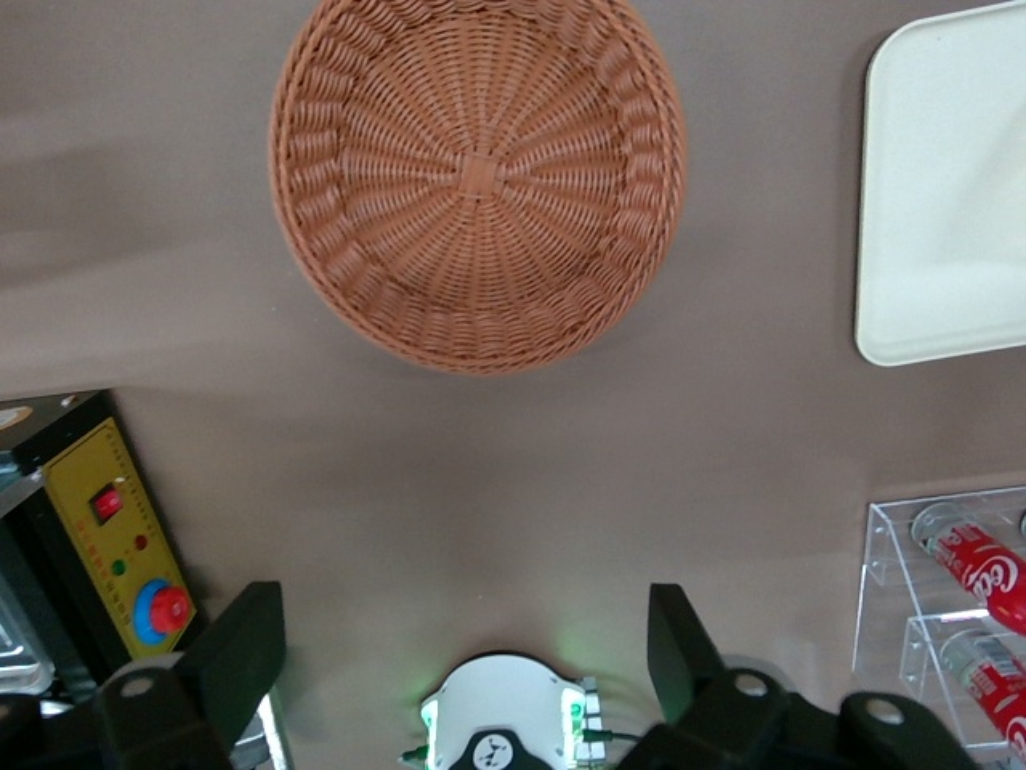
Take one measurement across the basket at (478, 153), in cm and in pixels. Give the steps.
Physical size: about 28.8 cm
Edges: (273, 186), (683, 186)
Size in pixels = 683 - 273 = 410 px
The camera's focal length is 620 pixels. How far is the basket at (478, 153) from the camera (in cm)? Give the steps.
Depth = focal length * physical size / size in pixels = 620 * 28.8 / 410 = 43.6 cm
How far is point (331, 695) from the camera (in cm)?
71.0
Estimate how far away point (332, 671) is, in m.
0.696
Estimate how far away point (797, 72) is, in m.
0.456
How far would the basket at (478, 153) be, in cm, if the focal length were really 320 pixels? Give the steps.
Depth = focal length * physical size / size in pixels = 320 * 28.8 / 410 = 22.5 cm
